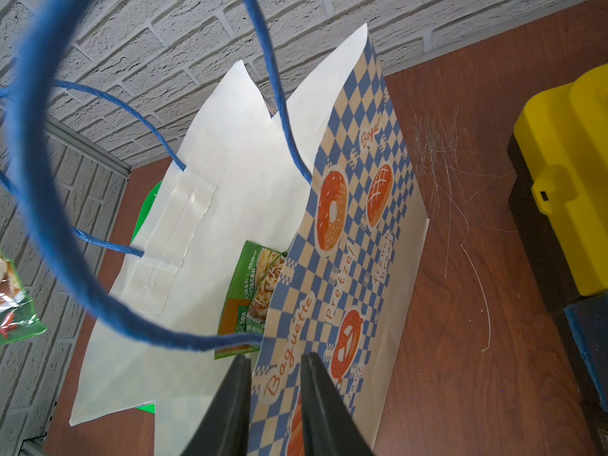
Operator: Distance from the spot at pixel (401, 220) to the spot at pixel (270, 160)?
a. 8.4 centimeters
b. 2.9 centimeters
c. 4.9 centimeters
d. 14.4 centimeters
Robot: d
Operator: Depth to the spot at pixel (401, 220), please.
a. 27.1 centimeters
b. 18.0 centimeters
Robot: a
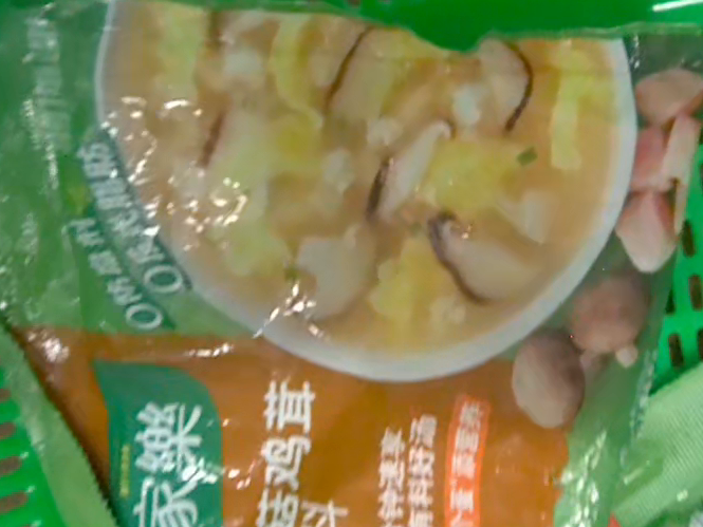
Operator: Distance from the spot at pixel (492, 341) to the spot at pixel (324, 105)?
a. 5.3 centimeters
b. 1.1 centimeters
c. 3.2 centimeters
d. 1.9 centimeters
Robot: a
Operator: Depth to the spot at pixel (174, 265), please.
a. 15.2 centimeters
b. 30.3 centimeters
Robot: a
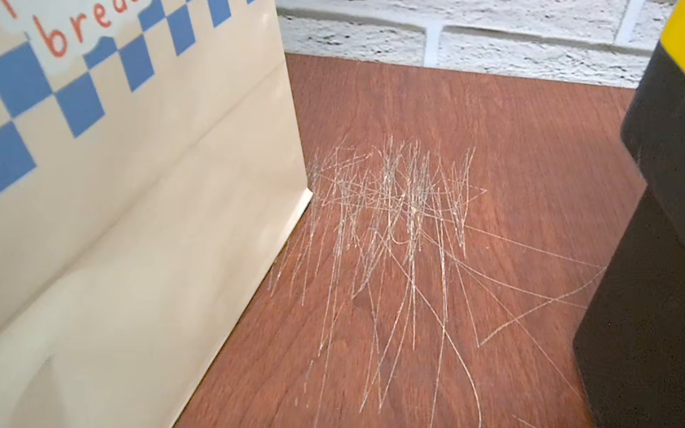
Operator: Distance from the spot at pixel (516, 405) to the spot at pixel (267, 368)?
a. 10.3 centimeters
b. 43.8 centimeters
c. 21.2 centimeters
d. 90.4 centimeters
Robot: a
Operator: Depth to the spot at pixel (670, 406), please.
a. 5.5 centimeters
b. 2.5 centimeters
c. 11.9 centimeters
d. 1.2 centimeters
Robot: c
